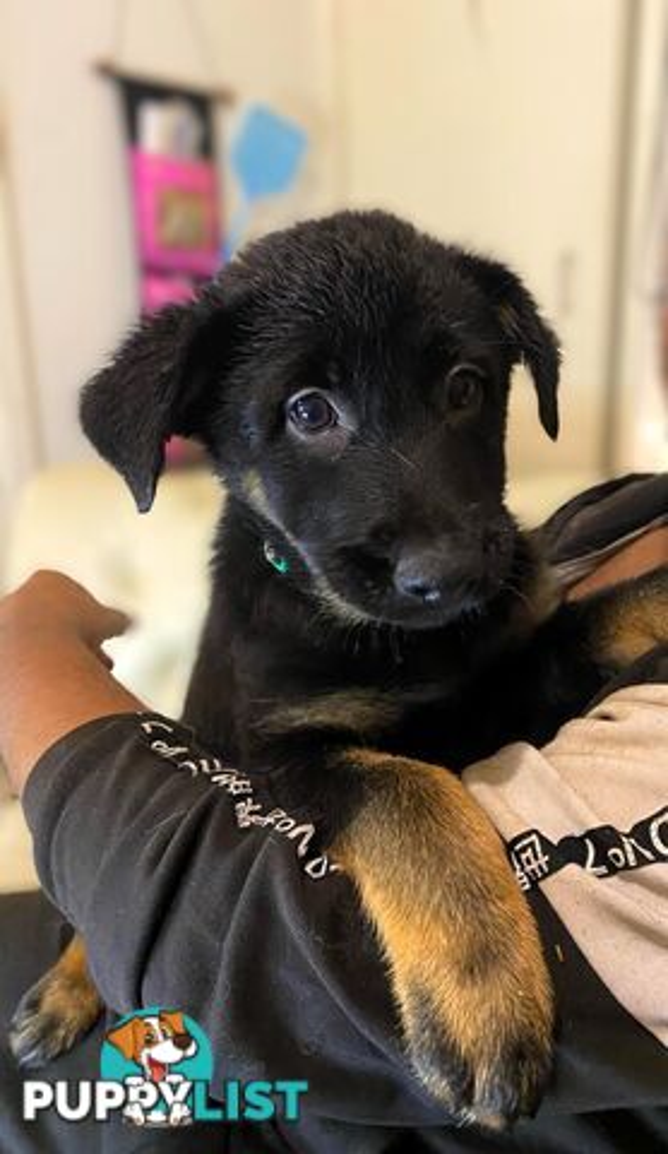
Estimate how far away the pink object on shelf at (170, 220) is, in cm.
109.9
